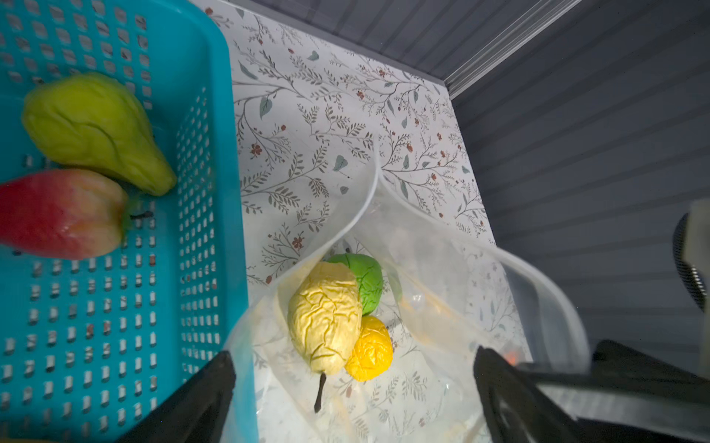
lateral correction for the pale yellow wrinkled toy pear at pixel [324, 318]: left
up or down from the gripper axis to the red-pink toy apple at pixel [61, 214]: up
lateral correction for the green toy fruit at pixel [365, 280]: right
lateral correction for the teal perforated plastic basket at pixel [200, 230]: left
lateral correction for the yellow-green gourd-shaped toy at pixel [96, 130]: left
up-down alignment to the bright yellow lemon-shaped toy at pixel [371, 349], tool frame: down: 12.4 cm
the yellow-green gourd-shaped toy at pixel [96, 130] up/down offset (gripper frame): up: 6.4 cm
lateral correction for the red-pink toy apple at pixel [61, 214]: left
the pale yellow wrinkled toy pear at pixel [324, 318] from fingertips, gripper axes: left: 2.1 cm; down: 5.5 cm; forward: 7.4 cm
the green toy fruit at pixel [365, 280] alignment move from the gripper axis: right: 1.3 cm; down: 7.7 cm
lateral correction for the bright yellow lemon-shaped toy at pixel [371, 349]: right
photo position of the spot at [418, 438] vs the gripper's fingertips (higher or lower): lower
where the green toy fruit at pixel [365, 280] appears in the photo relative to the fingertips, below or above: above
